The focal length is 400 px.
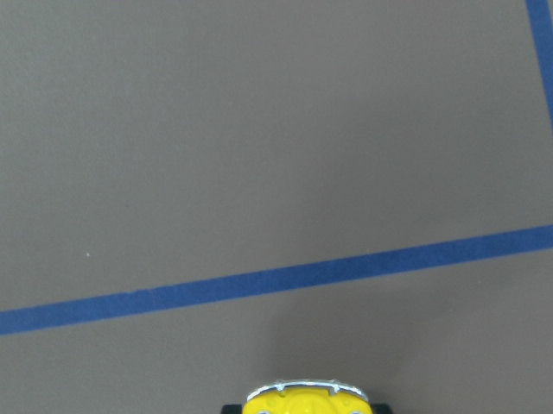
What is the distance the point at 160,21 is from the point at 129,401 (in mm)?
167

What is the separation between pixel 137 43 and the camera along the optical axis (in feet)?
0.58

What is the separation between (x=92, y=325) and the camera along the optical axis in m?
0.17

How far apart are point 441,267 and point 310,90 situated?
3.87 inches

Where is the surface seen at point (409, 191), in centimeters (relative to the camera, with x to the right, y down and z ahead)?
(5.9, -0.7, 17.9)

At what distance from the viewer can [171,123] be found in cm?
17.7

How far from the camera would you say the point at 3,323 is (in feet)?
0.56

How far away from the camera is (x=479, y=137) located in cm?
18.1

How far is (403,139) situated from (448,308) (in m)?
0.08

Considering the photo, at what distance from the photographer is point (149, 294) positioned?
174 mm

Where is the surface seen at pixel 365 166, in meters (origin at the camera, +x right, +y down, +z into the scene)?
(0.039, -0.019, 0.179)

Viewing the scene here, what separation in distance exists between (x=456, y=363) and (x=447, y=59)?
0.447 ft

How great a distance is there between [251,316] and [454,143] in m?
0.12

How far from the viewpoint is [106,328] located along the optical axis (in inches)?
6.80

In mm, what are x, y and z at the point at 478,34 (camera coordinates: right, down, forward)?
(92, -80, 183)

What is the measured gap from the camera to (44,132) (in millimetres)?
175

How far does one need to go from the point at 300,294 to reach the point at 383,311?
3.7 centimetres

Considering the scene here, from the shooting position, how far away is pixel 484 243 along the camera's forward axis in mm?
179
